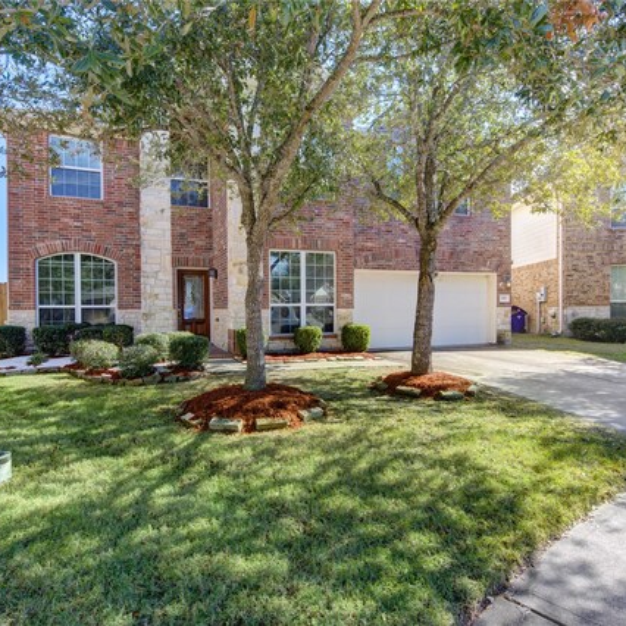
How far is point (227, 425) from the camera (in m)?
4.727
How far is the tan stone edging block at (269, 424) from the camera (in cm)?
481.6
